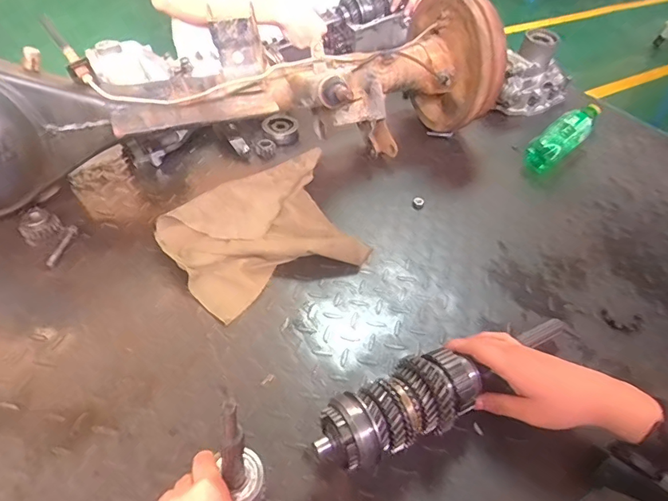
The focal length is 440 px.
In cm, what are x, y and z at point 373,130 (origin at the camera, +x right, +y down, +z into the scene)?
(7.2, -22.0, 81.9)

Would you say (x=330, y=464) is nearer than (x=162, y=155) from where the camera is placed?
Yes

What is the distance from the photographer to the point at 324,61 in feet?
2.189

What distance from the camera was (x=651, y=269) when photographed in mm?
647

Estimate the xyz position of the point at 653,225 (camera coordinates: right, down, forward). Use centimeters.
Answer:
(51.5, -4.0, 71.7)

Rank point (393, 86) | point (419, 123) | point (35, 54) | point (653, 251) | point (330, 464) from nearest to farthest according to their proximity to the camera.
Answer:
1. point (330, 464)
2. point (35, 54)
3. point (653, 251)
4. point (393, 86)
5. point (419, 123)

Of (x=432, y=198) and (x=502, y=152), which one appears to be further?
(x=502, y=152)

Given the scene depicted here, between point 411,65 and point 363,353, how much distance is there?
0.494 m

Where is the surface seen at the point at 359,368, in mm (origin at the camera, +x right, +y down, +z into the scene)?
(30, 137, 517)

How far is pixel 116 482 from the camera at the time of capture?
42.2cm

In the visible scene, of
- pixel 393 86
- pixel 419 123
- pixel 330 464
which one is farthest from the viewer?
pixel 419 123

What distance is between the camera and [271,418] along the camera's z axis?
472 mm

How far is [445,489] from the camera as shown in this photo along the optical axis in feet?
1.402

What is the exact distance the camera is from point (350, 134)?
88.3 centimetres

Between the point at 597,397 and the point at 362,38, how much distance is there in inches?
34.30

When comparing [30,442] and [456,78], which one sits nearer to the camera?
[30,442]

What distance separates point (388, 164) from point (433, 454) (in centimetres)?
50.6

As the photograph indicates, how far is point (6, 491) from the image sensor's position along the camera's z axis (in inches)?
16.28

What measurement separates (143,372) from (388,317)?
296 millimetres

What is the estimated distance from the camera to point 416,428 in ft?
1.367

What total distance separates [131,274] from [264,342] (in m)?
0.219

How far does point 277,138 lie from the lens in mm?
844

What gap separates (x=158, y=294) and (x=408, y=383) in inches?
13.65
